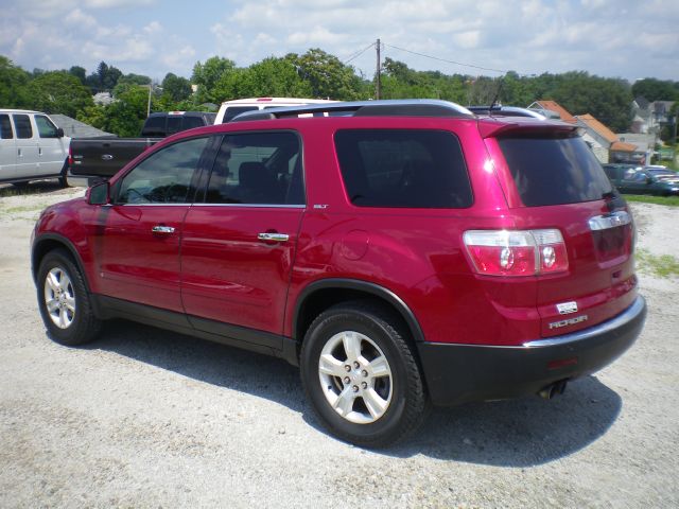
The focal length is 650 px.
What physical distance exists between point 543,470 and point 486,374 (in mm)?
673

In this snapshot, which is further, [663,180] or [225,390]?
[663,180]

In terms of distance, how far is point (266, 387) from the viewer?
4633 mm

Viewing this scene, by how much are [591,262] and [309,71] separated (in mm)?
79628

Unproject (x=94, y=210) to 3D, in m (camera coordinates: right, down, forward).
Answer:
(-1.95, -0.35, 5.20)

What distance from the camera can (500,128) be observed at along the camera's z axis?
3.43 m

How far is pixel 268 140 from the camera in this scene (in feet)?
14.1

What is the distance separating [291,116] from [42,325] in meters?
3.24

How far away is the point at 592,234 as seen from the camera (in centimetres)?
347

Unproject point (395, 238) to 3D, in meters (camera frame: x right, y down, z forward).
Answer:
(0.29, -0.09, 3.44)

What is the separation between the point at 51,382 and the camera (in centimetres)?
468

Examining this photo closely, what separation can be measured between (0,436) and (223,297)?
153 cm

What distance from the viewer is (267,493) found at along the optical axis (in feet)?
10.6

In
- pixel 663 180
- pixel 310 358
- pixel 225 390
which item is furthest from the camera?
pixel 663 180

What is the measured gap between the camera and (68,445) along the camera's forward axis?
3717 mm

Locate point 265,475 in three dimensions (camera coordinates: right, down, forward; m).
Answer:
(-0.39, 1.16, 3.41)

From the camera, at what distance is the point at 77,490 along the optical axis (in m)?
3.27

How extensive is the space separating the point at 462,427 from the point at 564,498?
90cm

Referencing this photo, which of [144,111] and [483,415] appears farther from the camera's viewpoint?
[144,111]

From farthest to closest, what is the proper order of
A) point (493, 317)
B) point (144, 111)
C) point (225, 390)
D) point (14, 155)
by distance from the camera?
1. point (144, 111)
2. point (14, 155)
3. point (225, 390)
4. point (493, 317)

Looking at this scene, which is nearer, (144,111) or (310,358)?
(310,358)

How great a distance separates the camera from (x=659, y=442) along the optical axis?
3762mm

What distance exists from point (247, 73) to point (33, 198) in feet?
173
